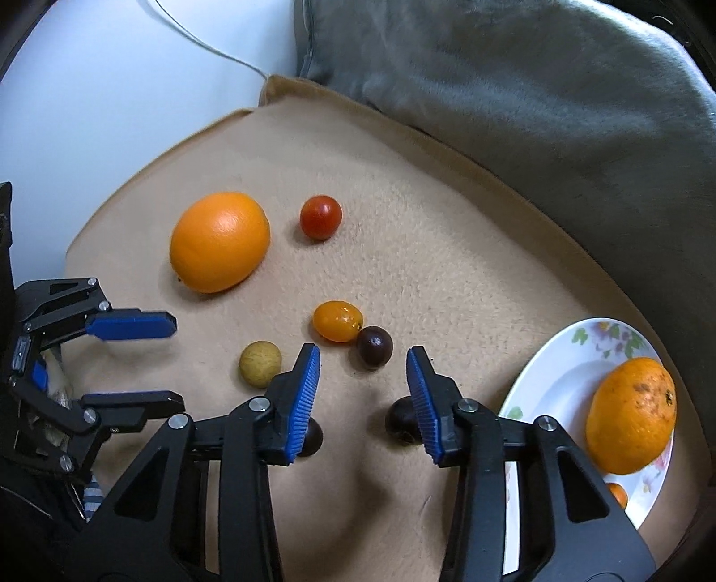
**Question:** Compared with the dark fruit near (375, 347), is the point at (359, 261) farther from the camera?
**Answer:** Yes

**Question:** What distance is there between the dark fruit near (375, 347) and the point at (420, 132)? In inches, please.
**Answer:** 8.0 inches

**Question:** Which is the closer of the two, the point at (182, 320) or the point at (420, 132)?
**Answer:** The point at (182, 320)

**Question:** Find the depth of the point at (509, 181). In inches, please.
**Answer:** 7.2 inches

